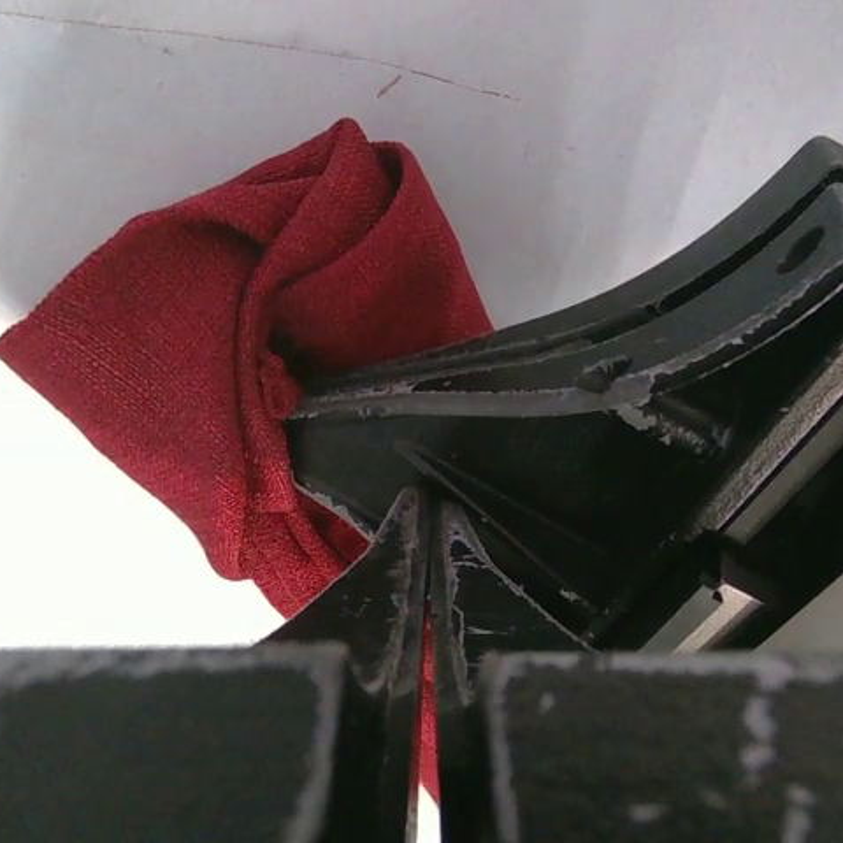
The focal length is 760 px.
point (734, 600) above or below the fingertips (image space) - below
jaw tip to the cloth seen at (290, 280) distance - 5 cm
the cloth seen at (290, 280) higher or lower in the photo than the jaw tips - higher
